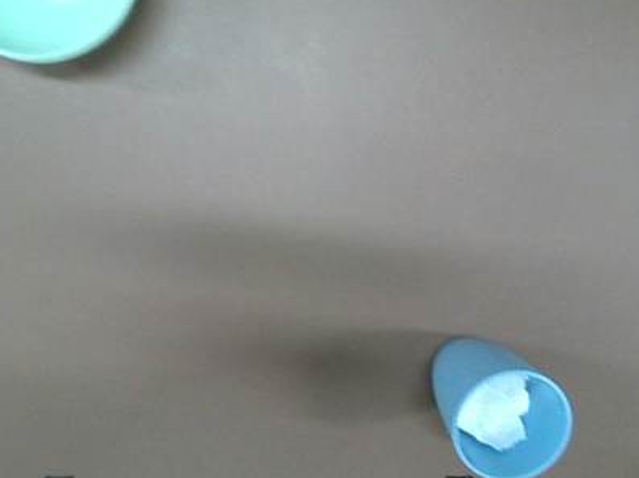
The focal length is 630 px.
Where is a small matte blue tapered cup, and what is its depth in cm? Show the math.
Pixel: (465, 361)
Edges: (433, 370), (558, 458)
Span in the image = √((558 - 433)² + (458 - 370)²) = 153 px
Real span ≈ 10.4 cm
Distance from the camera = focal length × real span / span in the image = 630 × 10.4 / 153 = 42.8 cm
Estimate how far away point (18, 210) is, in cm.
46.1
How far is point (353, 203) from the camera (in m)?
0.475
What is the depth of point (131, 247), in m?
0.471
